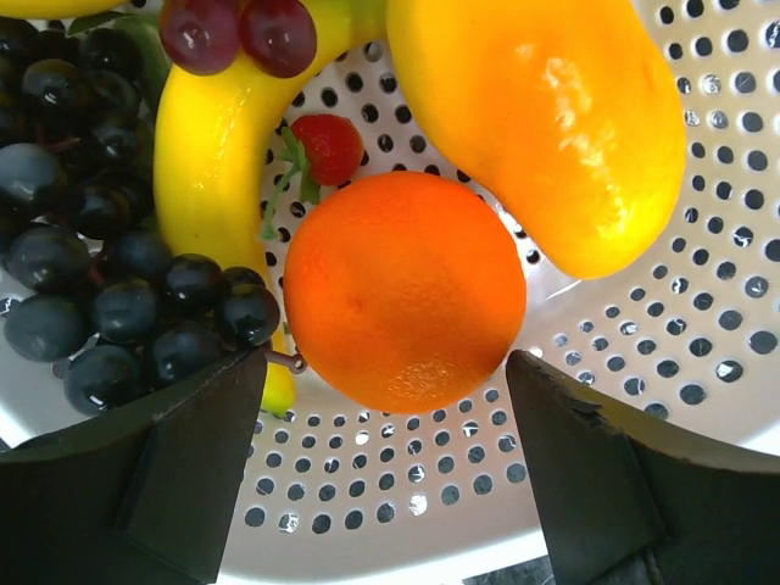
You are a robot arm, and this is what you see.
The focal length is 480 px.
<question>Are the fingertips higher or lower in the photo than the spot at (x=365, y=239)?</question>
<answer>lower</answer>
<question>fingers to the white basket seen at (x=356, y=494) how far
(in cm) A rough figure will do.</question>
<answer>6cm</answer>
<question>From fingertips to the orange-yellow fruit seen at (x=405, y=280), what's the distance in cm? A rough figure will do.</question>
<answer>3cm</answer>
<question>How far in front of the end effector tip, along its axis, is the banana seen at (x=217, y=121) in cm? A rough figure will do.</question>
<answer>5cm</answer>
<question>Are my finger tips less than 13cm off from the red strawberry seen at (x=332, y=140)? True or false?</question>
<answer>true</answer>
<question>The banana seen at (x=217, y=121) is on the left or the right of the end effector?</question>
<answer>left</answer>
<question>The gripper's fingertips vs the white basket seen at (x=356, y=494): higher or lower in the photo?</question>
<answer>higher</answer>
